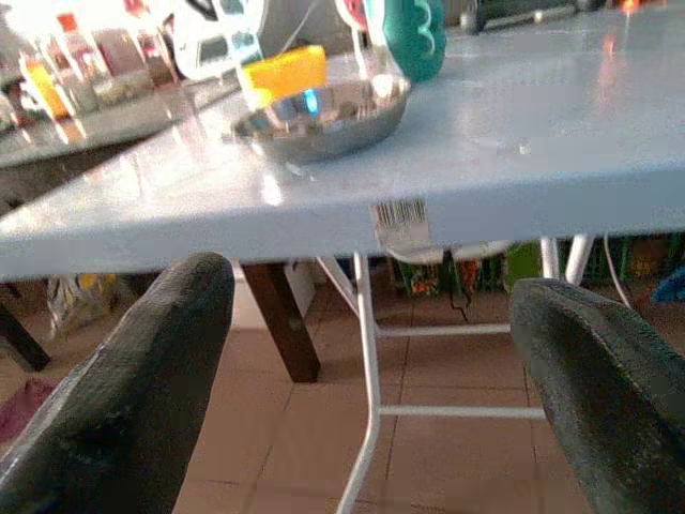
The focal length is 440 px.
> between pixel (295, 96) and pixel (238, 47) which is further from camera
My answer is pixel (238, 47).
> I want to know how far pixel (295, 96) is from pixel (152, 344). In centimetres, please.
~40.0 cm
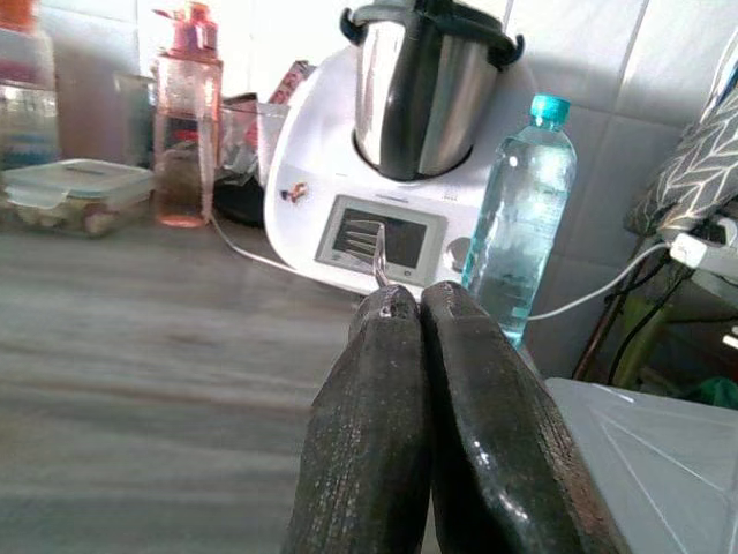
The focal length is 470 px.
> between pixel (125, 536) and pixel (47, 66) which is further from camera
My answer is pixel (47, 66).
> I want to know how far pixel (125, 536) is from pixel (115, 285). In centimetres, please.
~26.4 cm
